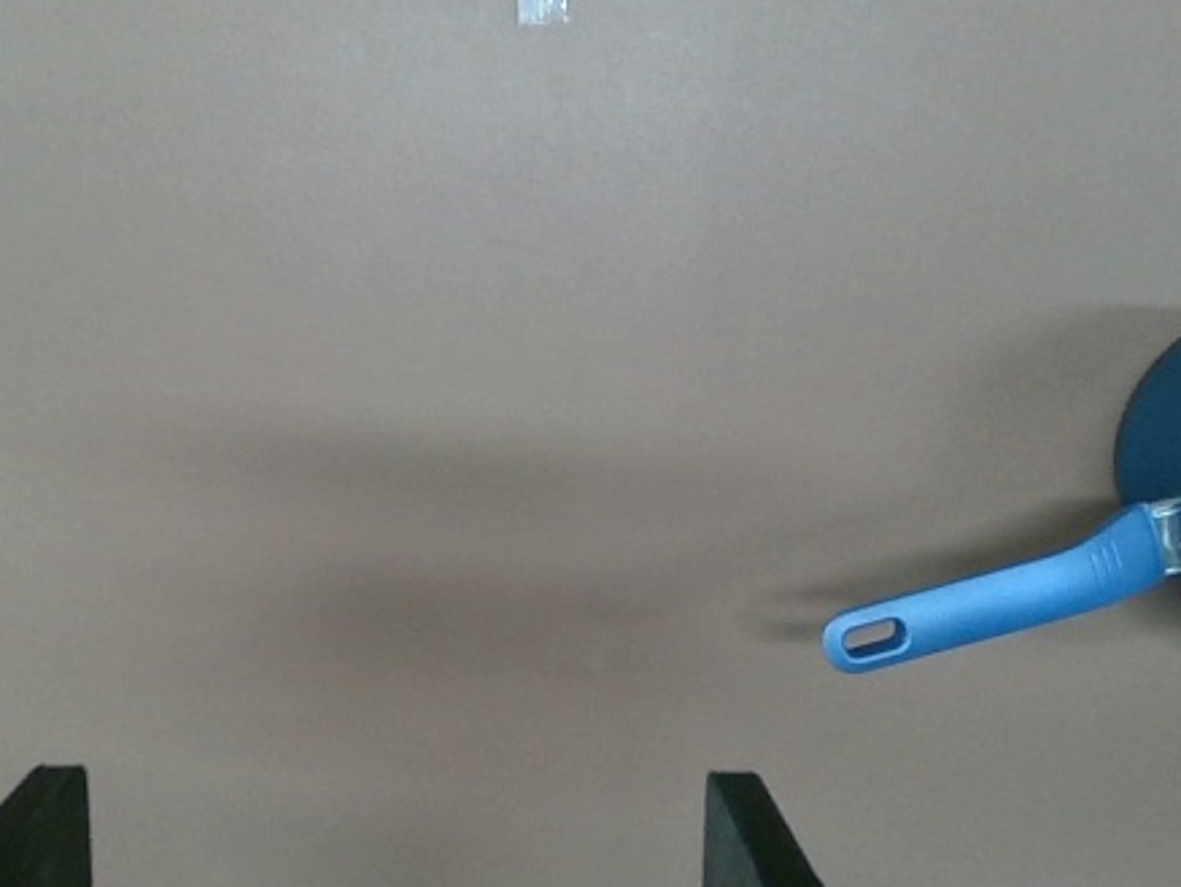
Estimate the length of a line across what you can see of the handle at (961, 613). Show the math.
Real size ≈ 15.8 cm
Edges: (831, 662), (1162, 539)
Size in pixels = √((1162 - 831)² + (662 - 539)²) = 353 px
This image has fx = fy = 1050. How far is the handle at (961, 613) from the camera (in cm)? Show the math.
Distance = focal length × real size / size in pixels = 1050 × 15.8 / 353 = 47.0 cm
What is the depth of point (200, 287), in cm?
54.8
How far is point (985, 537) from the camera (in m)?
0.542
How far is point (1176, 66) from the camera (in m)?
0.498
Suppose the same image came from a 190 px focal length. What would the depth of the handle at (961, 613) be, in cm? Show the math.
Distance = focal length × real size / size in pixels = 190 × 15.8 / 353 = 8.5 cm
